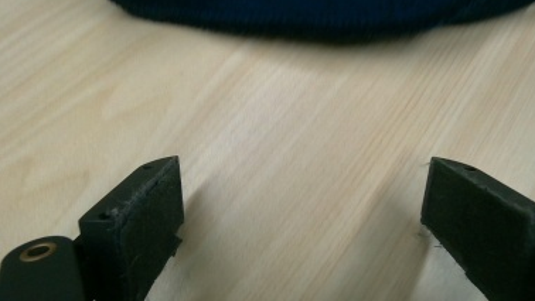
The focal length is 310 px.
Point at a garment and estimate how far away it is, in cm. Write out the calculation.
Location: (330, 9)
Edges: (130, 13), (504, 13)
Size in the image = 504 − 130 = 374 px
True size ≈ 17.2 cm
Distance from the camera = focal length × true size ÷ size in the image = 310 × 17.2 ÷ 374 = 14.3 cm
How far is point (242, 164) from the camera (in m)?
0.114
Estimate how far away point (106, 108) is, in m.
0.122
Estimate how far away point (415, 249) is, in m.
0.103
